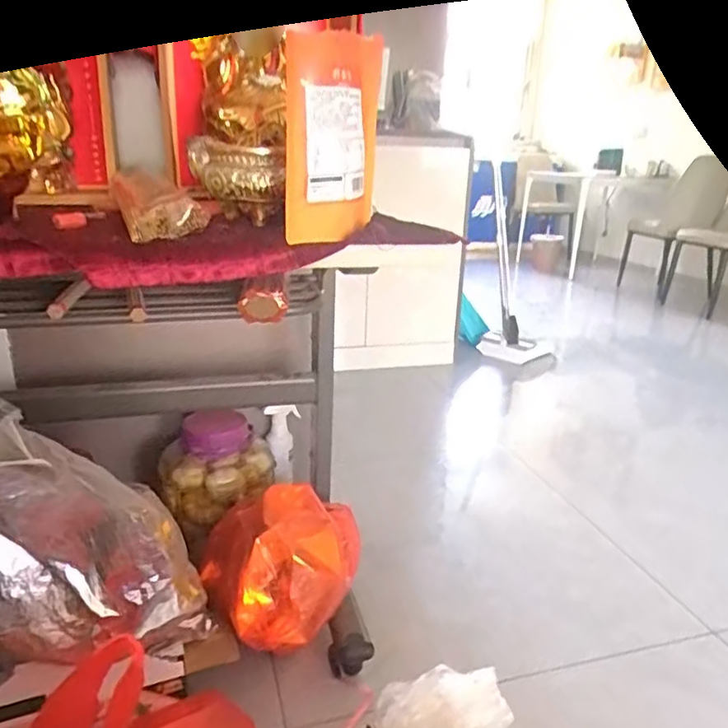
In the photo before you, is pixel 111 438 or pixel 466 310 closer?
pixel 111 438

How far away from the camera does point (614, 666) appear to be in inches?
40.38

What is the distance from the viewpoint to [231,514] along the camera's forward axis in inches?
40.14

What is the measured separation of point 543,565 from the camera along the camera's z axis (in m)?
1.282

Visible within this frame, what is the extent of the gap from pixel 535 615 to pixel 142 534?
810mm

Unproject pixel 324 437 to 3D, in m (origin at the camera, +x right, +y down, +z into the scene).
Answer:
(-0.073, 0.135, 1.124)

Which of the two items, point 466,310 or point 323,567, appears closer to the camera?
point 323,567

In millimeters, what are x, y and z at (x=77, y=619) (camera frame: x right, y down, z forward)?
(-317, 283, 680)

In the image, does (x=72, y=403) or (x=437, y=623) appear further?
(x=437, y=623)

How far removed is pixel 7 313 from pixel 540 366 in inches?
84.30

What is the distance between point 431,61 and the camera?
250.1cm

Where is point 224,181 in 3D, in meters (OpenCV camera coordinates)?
(-0.172, -0.224, 0.754)

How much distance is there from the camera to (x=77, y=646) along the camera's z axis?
0.682 m

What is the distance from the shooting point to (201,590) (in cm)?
80.6

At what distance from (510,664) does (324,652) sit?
314 millimetres

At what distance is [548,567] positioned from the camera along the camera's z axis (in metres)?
1.272

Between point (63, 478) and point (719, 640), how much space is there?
1143 millimetres

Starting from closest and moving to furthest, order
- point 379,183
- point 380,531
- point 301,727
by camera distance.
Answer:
1. point 301,727
2. point 380,531
3. point 379,183

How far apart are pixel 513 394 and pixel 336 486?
1.189 m

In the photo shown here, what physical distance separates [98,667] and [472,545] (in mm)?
860

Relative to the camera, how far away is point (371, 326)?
240.7 cm

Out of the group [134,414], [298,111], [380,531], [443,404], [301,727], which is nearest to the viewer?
[298,111]

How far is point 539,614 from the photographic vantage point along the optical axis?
1.139 meters
